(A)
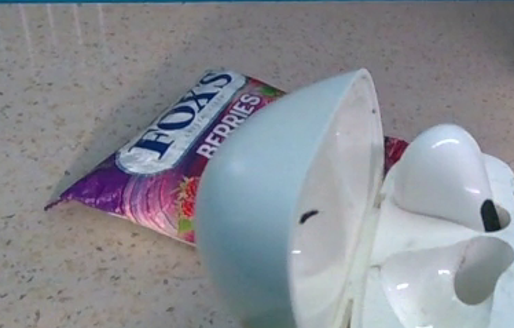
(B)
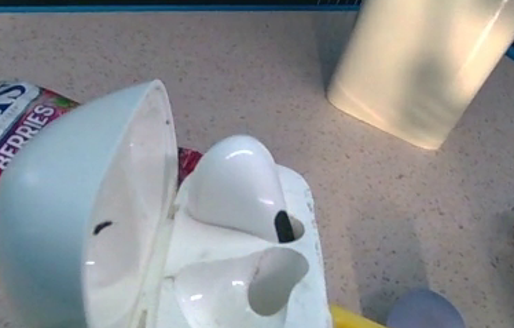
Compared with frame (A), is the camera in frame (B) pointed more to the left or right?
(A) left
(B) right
(B) right

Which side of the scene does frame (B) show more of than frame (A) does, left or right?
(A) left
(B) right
(B) right

